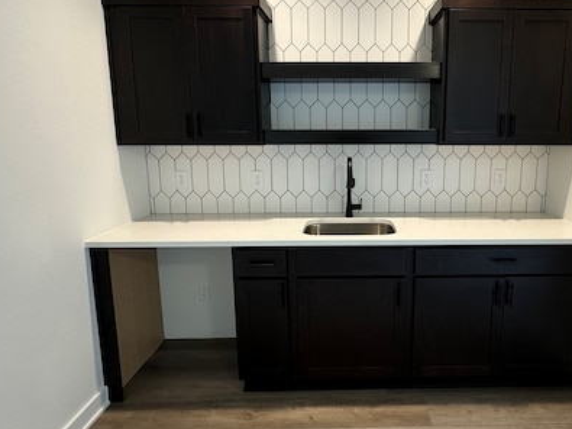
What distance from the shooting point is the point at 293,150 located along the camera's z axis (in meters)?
2.52

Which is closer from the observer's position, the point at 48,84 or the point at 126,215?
the point at 48,84

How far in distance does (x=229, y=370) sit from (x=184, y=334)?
0.55m

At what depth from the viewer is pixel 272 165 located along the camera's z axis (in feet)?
8.39

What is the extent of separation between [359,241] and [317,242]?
0.69 feet

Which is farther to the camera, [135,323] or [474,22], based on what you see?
[135,323]

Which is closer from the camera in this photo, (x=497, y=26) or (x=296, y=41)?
(x=497, y=26)

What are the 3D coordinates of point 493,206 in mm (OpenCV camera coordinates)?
(1410, -55, 2402)

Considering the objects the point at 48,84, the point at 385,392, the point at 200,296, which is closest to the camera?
the point at 48,84

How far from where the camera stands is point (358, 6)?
2.25 metres

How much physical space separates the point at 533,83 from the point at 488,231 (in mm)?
862

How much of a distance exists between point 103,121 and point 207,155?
0.61 meters

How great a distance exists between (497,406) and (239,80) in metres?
2.21

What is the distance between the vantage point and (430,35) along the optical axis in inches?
86.7

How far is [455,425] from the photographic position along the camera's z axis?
5.98ft

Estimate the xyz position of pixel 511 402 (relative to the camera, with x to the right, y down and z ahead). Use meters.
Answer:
(1.20, 0.99, 1.92)

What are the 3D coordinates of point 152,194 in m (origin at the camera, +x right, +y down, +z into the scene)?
(-0.83, -0.14, 2.70)

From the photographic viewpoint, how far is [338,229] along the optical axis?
2.43 m

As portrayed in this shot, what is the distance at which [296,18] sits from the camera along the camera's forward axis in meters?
2.32

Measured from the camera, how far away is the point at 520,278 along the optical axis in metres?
1.83

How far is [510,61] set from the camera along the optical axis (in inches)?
73.7

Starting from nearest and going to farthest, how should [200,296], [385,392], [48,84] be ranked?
[48,84]
[385,392]
[200,296]

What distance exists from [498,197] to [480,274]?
0.79m
